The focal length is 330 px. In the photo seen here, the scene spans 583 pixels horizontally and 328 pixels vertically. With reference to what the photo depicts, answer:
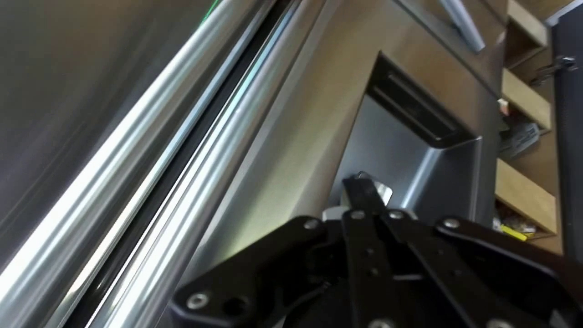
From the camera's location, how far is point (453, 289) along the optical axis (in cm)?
8.2

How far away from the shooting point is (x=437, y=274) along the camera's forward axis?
0.09 m

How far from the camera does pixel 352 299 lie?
0.254 feet

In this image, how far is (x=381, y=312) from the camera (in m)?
0.07

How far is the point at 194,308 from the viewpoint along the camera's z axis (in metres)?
0.08

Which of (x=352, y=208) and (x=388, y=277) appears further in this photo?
(x=352, y=208)

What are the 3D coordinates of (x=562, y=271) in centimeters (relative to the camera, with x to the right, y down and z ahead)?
(7.7, 3.0, 9.6)

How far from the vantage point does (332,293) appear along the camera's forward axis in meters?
0.09

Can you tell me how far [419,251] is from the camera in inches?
3.88

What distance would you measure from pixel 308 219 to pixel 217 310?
0.05 meters

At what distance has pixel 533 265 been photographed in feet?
0.32

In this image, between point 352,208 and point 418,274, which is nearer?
point 418,274

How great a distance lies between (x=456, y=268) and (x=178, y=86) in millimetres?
273

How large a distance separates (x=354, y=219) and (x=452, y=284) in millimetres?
46

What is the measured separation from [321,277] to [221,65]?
271 millimetres

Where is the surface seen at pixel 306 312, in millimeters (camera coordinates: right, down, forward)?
(3, 38, 86)

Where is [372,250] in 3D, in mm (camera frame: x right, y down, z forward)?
(23, 25, 99)

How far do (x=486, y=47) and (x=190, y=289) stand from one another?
2.661 feet

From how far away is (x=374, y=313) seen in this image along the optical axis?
7.3 centimetres
